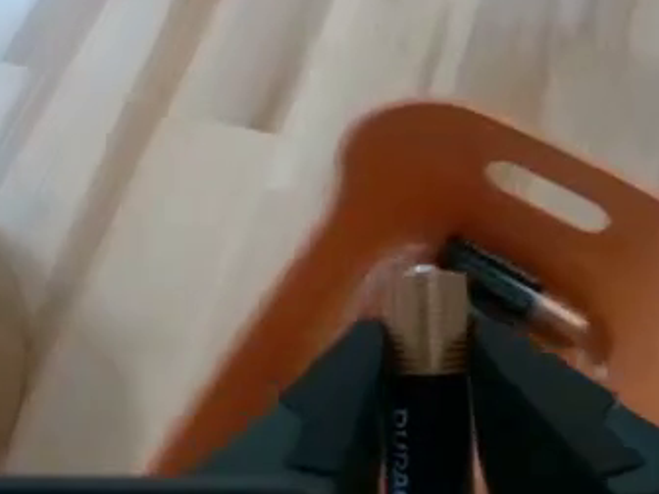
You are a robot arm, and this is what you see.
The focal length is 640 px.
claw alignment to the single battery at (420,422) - Left 0.4 centimeters, down 0.1 centimeters.
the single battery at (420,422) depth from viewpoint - 9.2 centimeters.
